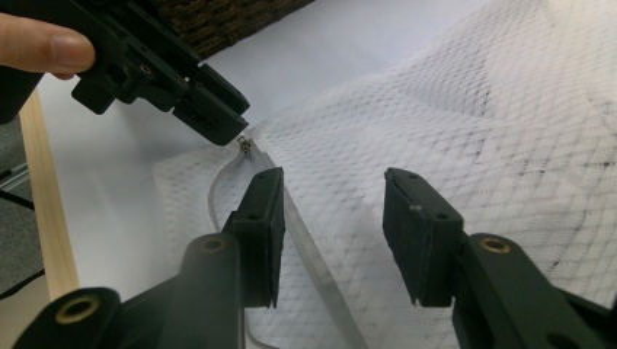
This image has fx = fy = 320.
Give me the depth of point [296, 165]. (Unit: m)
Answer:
0.202 m
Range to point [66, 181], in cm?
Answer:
24.4 cm
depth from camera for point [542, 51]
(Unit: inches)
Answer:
8.1 in
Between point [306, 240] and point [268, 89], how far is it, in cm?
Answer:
14.7 cm
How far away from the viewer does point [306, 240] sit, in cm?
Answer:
16.9 cm
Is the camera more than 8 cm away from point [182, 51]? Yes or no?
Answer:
yes
